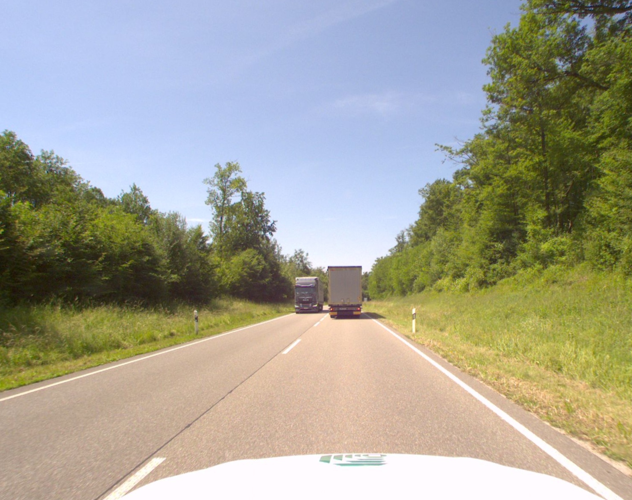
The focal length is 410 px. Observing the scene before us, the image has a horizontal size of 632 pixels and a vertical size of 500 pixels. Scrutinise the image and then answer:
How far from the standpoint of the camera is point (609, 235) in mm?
16187

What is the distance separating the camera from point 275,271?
7439cm

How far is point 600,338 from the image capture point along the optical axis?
29.2ft

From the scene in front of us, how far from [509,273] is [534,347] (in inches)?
793

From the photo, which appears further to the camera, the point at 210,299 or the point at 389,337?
the point at 210,299

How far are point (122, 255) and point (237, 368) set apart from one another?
63.5ft

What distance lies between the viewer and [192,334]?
17.9 metres

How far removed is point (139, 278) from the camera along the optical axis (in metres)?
26.1

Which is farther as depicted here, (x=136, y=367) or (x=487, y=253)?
(x=487, y=253)

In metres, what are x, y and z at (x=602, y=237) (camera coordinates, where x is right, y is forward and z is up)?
(12.09, 16.72, 0.51)

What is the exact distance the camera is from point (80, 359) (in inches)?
485

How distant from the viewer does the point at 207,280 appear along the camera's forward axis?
37.1 metres

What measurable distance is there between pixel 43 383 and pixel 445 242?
4362 cm

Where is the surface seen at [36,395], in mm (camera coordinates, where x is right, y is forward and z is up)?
(-4698, 7178, -2451)

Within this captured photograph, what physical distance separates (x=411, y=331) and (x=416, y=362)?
344 inches

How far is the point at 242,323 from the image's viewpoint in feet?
87.6

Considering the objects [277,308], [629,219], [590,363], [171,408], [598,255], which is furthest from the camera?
[277,308]

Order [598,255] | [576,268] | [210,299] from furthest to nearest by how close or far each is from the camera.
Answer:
[210,299] > [576,268] > [598,255]

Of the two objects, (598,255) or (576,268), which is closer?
(598,255)

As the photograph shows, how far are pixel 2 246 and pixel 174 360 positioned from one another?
1143 centimetres

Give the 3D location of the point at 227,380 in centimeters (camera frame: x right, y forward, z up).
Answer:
(-170, 795, -250)

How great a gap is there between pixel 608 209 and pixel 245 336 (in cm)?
1625

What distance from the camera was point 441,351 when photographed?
1088 centimetres
